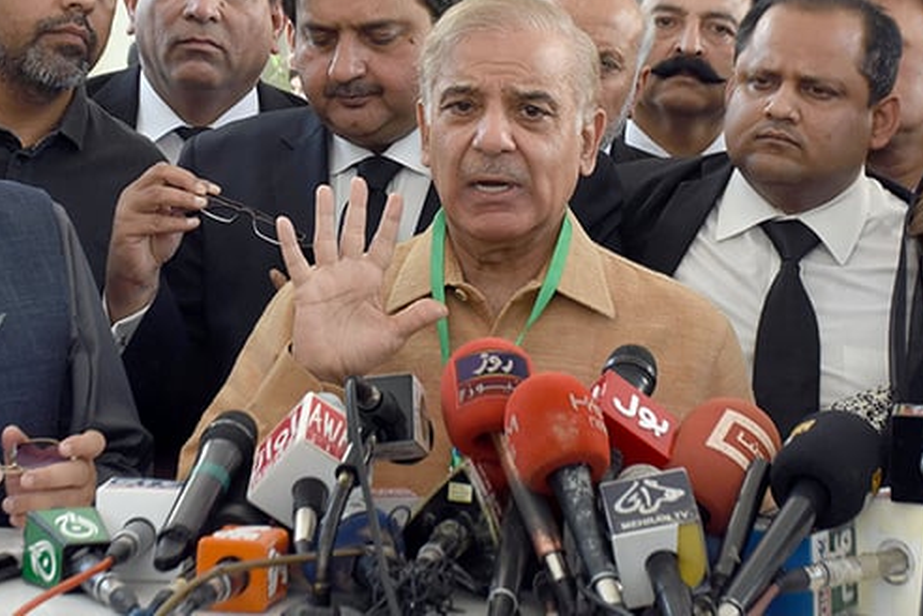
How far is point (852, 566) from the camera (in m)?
1.921
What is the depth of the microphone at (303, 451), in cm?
203.3
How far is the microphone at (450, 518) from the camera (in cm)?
204.9
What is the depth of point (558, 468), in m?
1.791
